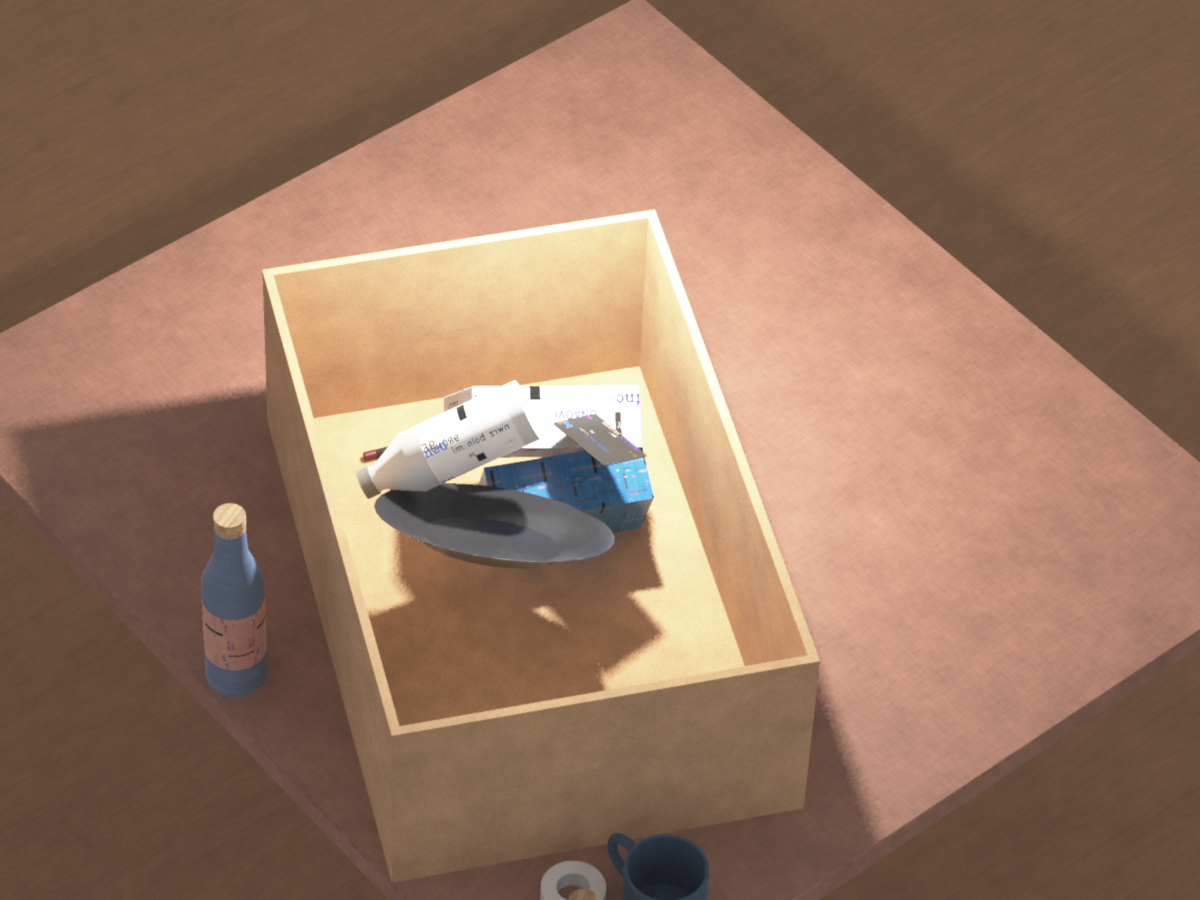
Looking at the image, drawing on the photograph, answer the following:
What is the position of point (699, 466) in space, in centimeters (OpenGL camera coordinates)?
(9.9, -1.6, -428.4)

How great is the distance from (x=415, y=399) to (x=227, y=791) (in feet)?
2.64

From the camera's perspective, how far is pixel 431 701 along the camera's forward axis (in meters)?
4.18

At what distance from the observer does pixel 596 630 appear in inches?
167.39

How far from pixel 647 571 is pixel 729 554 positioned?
122 millimetres

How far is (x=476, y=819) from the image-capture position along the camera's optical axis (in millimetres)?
4001

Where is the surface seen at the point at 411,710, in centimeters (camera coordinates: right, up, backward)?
(-18.2, -25.1, -417.6)

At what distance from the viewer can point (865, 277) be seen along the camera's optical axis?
4.60 meters

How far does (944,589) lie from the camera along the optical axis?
4307mm

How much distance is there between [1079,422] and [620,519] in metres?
0.51

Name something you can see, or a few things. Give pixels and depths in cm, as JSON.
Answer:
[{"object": "card", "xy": [600, 439], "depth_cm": 421.1}, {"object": "plate", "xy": [495, 525], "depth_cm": 418.0}]

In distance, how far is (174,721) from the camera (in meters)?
5.13

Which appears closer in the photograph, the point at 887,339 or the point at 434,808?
the point at 434,808

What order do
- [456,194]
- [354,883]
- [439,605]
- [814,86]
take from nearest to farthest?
[439,605] < [456,194] < [354,883] < [814,86]

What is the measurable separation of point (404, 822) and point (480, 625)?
328 millimetres

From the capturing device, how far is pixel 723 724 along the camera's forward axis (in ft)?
13.08

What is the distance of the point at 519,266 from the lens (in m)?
4.34
